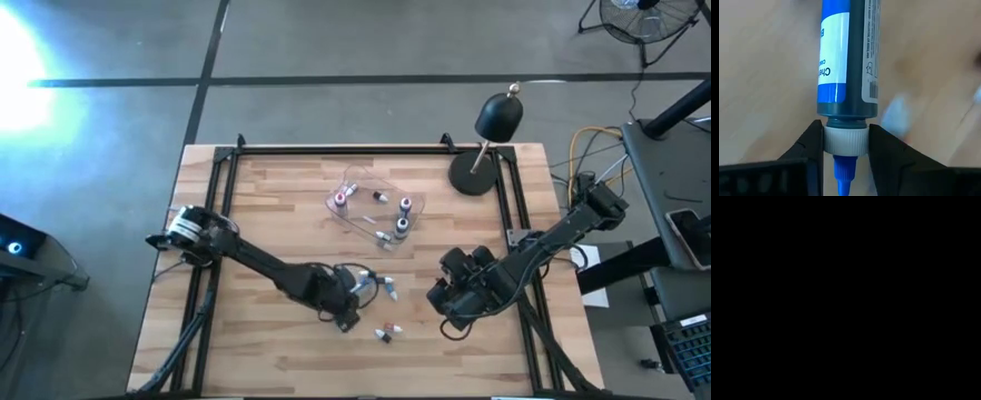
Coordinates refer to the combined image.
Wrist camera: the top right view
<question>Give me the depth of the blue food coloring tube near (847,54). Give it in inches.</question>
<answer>3.4 in</answer>
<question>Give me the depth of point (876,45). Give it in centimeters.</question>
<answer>9.6 cm</answer>
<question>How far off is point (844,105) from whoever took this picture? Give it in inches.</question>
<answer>3.4 in</answer>
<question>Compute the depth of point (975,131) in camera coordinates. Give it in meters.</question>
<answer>0.163 m</answer>
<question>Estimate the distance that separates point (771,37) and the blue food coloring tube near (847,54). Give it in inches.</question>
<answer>2.4 in</answer>
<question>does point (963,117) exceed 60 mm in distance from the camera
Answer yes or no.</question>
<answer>yes</answer>
